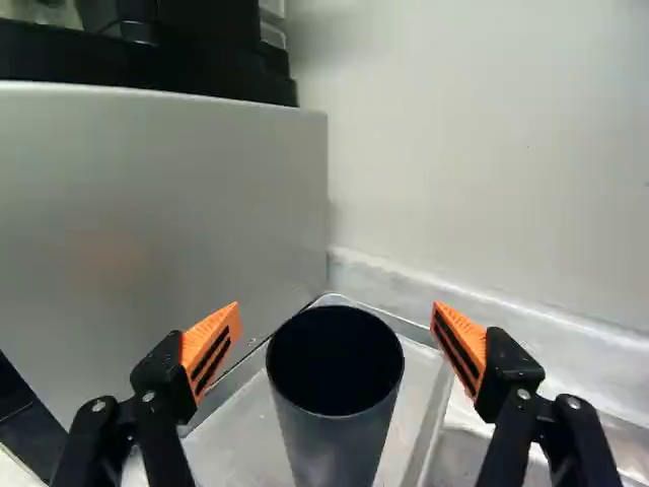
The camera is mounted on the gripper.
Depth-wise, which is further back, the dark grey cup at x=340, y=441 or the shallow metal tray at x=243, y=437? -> The shallow metal tray is deeper.
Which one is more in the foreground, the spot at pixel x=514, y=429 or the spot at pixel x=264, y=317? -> That would be the spot at pixel x=514, y=429.
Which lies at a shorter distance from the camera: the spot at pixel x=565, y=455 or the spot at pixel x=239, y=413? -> The spot at pixel x=565, y=455, by the look of it.
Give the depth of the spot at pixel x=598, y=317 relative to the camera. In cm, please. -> It's roughly 29.8 cm from the lens.
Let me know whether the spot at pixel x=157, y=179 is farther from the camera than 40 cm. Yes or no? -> no
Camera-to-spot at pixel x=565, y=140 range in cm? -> 26.2 cm, roughly.
